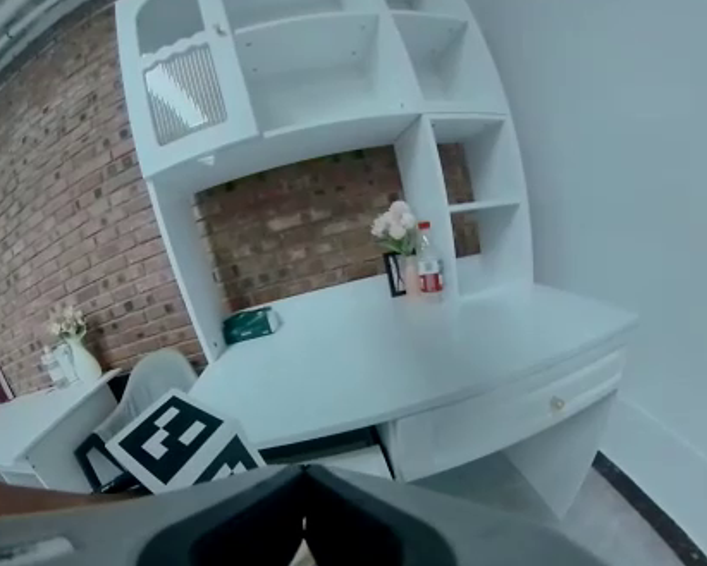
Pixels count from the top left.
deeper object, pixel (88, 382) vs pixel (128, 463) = pixel (88, 382)
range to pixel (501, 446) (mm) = 395
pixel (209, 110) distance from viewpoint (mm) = 531
